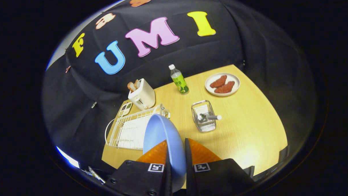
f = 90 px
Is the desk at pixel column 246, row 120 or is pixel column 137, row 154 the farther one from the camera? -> I think pixel column 137, row 154.
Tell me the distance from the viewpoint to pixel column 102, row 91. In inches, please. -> The camera is 33 inches from pixel column 102, row 91.
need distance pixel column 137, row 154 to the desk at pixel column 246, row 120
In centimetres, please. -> Best guess: 54 centimetres.
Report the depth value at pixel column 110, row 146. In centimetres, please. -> Depth: 50 centimetres.
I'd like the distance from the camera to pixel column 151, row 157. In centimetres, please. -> Maybe 8 centimetres.
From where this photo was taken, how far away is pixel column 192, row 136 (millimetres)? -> Around 349 millimetres.
